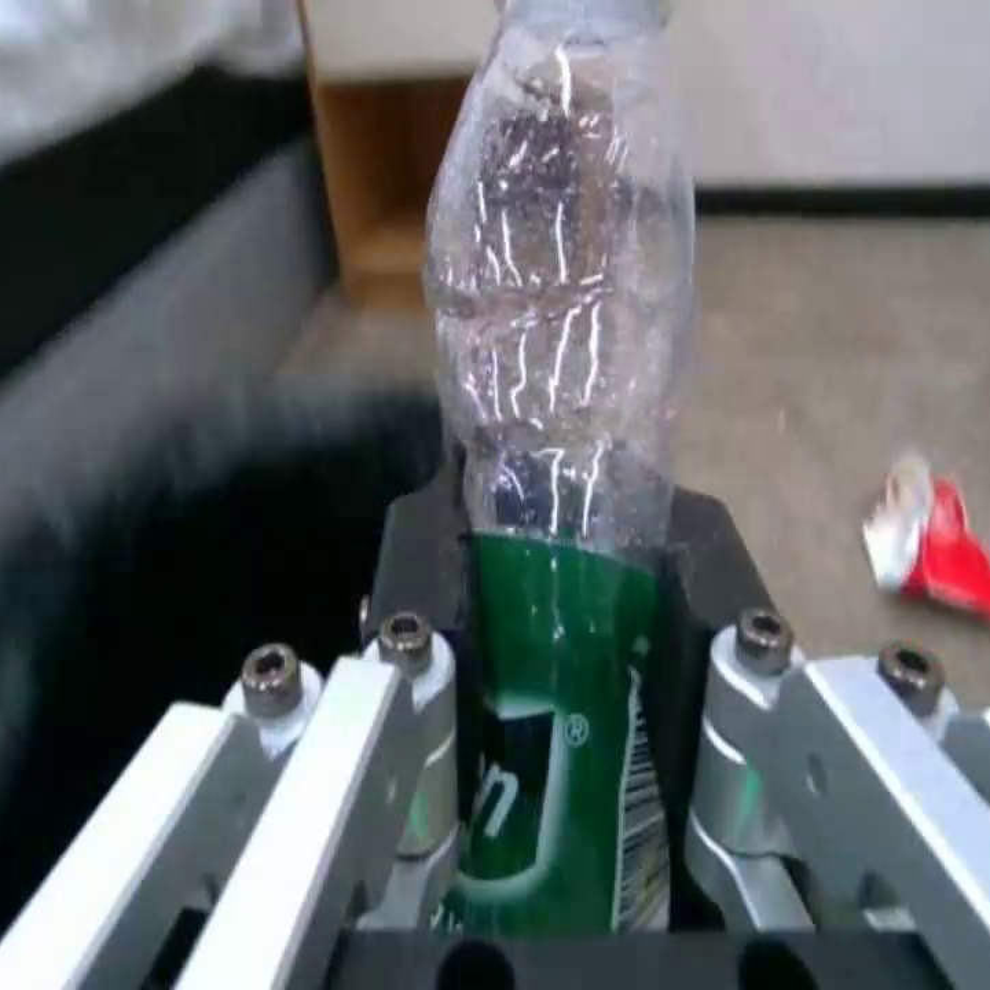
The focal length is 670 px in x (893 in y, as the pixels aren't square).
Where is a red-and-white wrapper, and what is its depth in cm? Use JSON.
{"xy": [924, 552], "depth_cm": 58.4}
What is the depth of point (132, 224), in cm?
75.1
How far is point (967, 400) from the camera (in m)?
0.77
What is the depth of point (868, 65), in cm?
100.1
